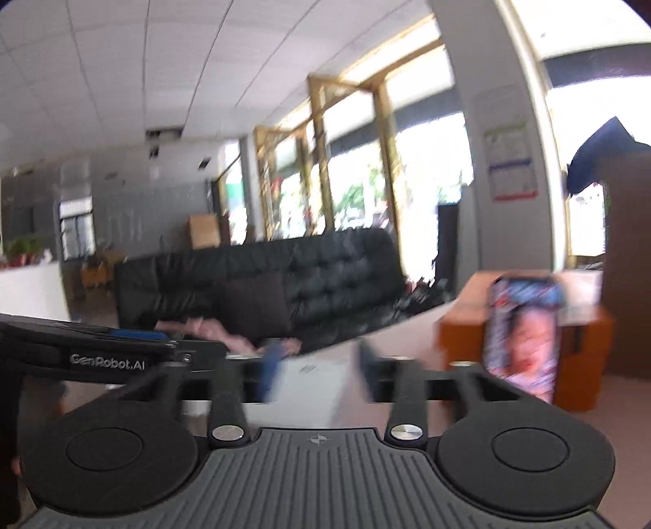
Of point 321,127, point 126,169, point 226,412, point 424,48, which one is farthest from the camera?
point 126,169

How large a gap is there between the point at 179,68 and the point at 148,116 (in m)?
1.098

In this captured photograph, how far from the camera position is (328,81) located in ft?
8.640

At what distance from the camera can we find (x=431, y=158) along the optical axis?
93.97 inches

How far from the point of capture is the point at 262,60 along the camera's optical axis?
2.424m

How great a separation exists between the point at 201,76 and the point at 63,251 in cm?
322.1

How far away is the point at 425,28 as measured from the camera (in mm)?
1856

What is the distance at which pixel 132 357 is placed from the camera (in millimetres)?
146

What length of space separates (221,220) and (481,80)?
141.69 inches

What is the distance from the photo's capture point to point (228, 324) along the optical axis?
4.789 ft

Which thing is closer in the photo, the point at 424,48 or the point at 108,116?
the point at 424,48

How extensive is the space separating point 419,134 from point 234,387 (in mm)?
2865

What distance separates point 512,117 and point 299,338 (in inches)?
64.04

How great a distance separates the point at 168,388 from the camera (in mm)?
71

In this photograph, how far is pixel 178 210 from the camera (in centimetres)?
412.5

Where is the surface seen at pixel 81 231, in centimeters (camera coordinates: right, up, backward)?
(-353.9, 61.8, -354.1)

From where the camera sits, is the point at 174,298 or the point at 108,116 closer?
the point at 174,298

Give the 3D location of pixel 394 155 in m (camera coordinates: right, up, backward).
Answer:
(0.727, 1.103, -2.661)

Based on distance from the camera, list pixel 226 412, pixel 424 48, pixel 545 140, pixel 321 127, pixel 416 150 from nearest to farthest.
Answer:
pixel 226 412 < pixel 545 140 < pixel 424 48 < pixel 416 150 < pixel 321 127

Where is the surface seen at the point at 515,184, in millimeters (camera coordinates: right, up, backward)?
(1066, 474, -1332)

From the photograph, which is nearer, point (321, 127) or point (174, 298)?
point (174, 298)

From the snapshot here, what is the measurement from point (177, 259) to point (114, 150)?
3.743 m

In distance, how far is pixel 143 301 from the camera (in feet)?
4.262
